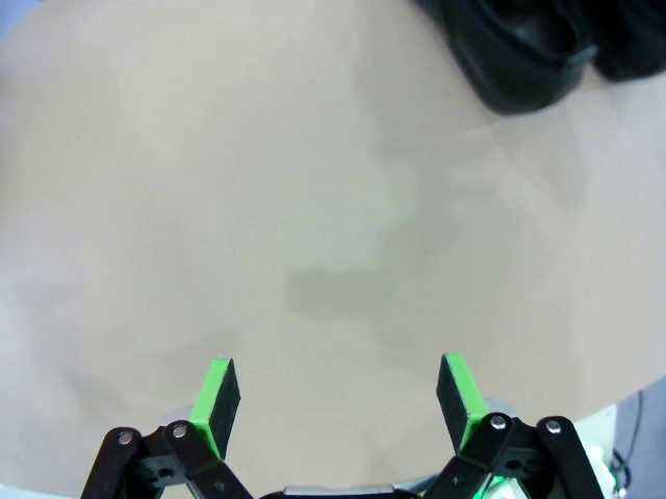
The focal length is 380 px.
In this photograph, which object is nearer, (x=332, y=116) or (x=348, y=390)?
(x=332, y=116)

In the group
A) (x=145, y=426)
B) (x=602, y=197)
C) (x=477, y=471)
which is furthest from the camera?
(x=145, y=426)

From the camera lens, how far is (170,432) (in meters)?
0.093

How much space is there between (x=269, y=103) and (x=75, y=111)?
0.191m

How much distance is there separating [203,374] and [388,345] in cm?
15.9

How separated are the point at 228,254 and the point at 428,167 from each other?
0.535 ft

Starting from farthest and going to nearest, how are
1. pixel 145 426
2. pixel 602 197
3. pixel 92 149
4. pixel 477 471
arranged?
1. pixel 145 426
2. pixel 92 149
3. pixel 602 197
4. pixel 477 471

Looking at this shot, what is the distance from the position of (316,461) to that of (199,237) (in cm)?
22.1

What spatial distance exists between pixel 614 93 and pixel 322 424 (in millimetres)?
387

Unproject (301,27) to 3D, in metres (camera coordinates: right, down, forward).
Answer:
(-0.024, -0.176, 0.250)

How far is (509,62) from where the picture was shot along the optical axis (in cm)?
18.4

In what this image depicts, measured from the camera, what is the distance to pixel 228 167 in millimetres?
271

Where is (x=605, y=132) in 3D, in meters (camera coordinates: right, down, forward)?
(0.229, -0.105, 0.245)

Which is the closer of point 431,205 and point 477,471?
point 477,471

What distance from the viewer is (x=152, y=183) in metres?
0.277

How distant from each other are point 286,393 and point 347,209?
0.158 metres

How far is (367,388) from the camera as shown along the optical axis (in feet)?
0.957

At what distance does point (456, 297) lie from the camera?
27.5 centimetres

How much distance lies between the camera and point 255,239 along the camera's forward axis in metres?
0.278

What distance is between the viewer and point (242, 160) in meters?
0.269

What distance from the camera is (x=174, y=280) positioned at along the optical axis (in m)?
0.288

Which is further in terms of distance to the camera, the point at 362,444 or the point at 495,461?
the point at 362,444

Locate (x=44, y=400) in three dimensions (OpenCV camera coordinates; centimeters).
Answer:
(-33.8, 16.8, 32.5)
